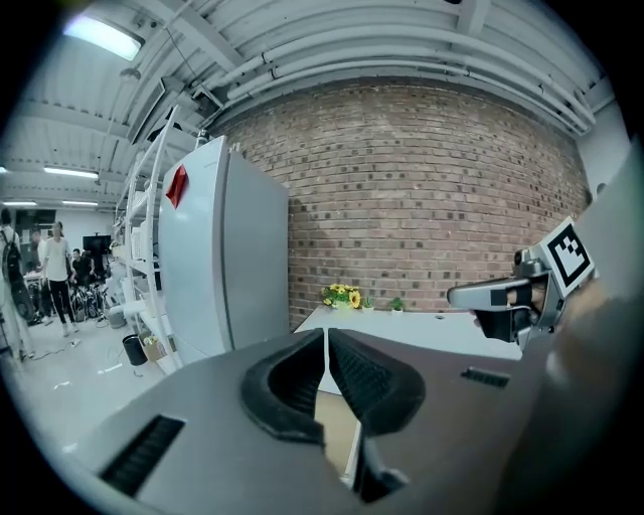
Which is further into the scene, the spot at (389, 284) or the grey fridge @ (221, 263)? spot at (389, 284)
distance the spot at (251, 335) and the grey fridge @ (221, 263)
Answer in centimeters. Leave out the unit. 36.0
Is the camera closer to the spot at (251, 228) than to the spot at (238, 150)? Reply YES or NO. YES.
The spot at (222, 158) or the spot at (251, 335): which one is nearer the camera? spot at (222, 158)
